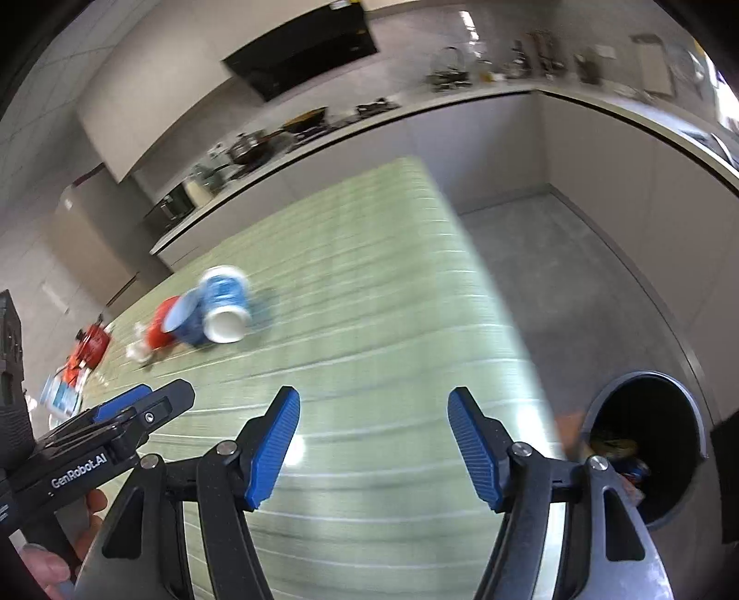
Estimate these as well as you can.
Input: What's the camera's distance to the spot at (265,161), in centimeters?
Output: I'd estimate 160.8 cm.
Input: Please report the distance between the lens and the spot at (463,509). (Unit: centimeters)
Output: Maybe 13.5 cm.
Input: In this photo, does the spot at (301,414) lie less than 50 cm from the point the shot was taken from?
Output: Yes
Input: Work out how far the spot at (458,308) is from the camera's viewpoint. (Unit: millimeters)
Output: 232 mm.
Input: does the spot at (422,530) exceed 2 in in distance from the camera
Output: Yes
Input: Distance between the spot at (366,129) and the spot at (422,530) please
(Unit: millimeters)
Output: They're about 1684 mm apart.
